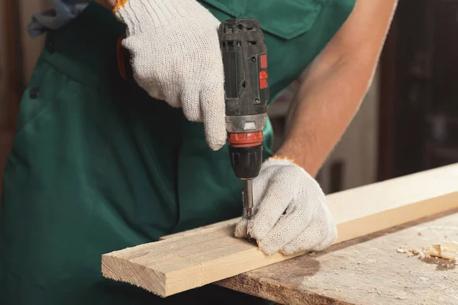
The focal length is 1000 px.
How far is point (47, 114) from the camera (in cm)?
126.4
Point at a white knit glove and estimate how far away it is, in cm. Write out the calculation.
Location: (297, 207)
Edges: (263, 163), (309, 250)
Apparent size = sqrt((309 - 263)^2 + (250 - 163)^2) = 98 px
Real size: about 10.6 cm
Distance = focal length * real size / apparent size = 1000 * 10.6 / 98 = 108.2 cm
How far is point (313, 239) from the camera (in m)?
1.080
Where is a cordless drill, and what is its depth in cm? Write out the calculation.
Location: (245, 99)
Edges: (242, 18), (248, 218)
Apparent size = sqrt((248 - 242)^2 + (218 - 18)^2) = 200 px
Real size: about 20.9 cm
Distance = focal length * real size / apparent size = 1000 * 20.9 / 200 = 104.5 cm
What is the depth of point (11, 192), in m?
1.274
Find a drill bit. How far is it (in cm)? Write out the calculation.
Location: (248, 197)
Edges: (248, 179), (248, 219)
Apparent size = 219 - 179 = 40 px
Real size: about 4.3 cm
Distance = focal length * real size / apparent size = 1000 * 4.3 / 40 = 107.5 cm
